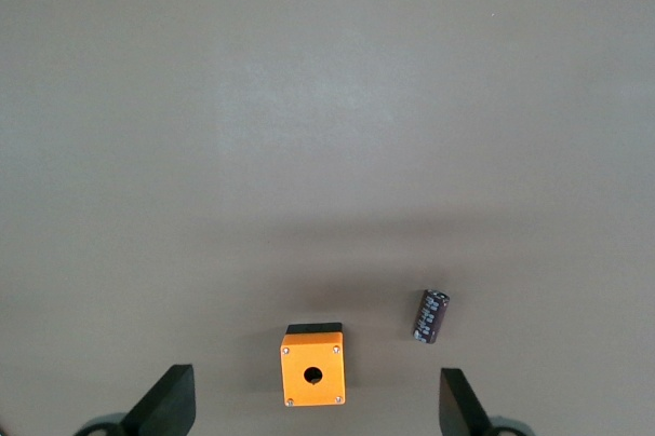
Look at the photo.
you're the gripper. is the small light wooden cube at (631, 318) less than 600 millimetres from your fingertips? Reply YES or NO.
There isn't a small light wooden cube in this view.
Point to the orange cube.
(313, 369)
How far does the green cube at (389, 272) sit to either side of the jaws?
This photo doesn't show any green cube.
